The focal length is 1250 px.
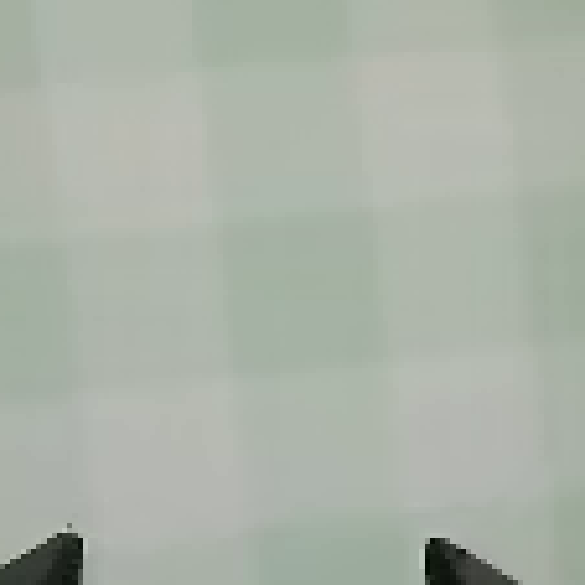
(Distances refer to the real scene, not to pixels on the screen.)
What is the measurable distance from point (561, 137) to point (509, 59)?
0.079 feet

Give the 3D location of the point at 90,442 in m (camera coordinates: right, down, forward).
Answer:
(-0.051, 0.038, 0.310)

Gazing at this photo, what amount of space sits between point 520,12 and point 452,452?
0.377ft

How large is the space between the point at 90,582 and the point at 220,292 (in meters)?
0.080

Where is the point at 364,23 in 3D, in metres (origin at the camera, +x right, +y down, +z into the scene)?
(0.018, -0.068, 0.324)

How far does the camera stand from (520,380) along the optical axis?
321 mm

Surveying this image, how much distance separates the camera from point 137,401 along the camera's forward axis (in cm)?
31.2

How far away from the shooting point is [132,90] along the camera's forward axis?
1.041 ft

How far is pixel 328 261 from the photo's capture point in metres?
0.319

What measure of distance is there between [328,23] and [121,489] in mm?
129

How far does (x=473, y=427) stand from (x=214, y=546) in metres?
0.073

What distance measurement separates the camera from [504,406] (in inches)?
12.63

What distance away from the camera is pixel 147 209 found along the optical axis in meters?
0.316

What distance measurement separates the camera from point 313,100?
321 mm

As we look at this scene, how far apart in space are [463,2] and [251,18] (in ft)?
0.180

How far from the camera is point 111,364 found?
0.312 meters

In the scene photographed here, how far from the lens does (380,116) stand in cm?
32.3

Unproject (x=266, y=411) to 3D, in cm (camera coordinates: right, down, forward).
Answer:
(-0.7, 3.0, 31.5)
